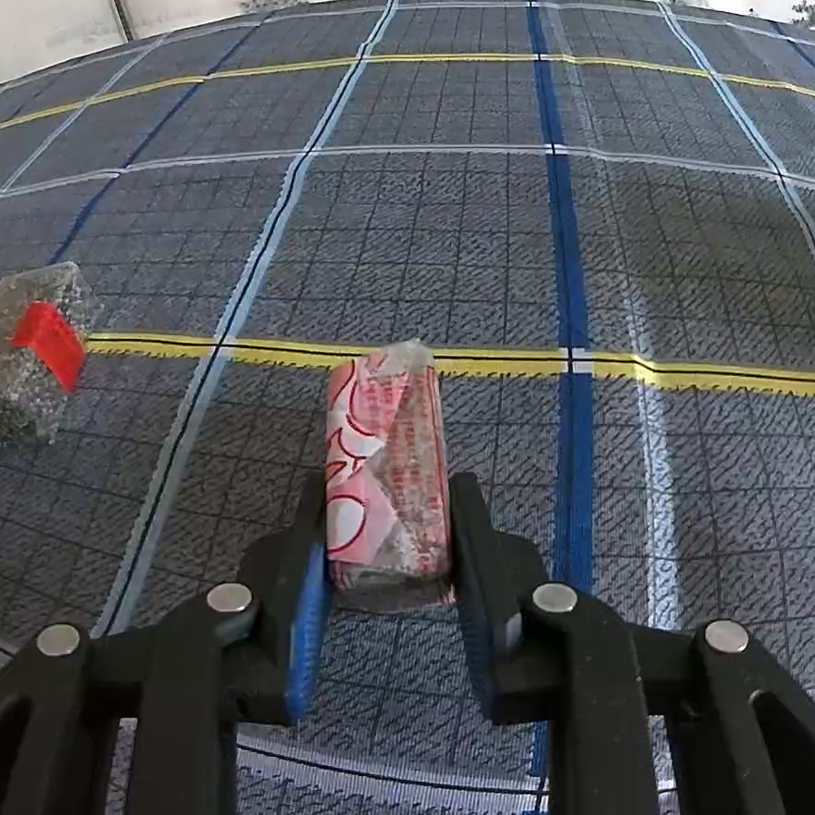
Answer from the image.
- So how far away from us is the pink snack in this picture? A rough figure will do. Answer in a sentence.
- The camera is 0.10 m from the pink snack.
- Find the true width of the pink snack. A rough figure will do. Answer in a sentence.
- I'd estimate 0.02 m.
